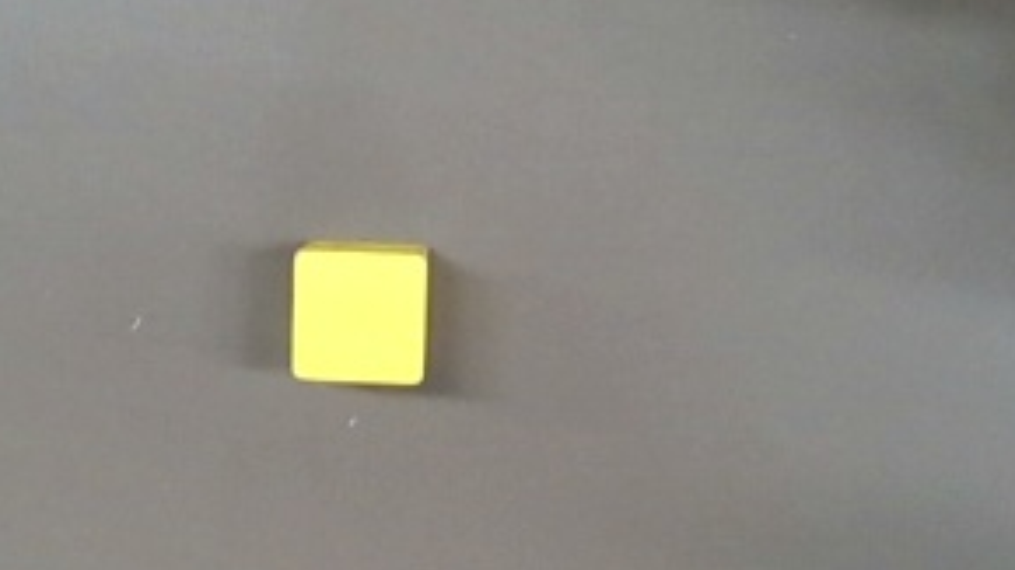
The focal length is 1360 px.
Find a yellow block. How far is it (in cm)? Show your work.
Position in the image: (362, 295)
Edge pixels: (357, 383), (362, 244)
Span in pixels = √((362 − 357)² + (383 − 244)²) = 139 px
Actual span ≈ 5.3 cm
Depth = focal length × actual span ÷ span in pixels = 1360 × 5.3 ÷ 139 = 51.9 cm
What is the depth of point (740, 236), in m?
0.540
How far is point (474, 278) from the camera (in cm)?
55.3
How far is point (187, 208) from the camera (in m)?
0.560
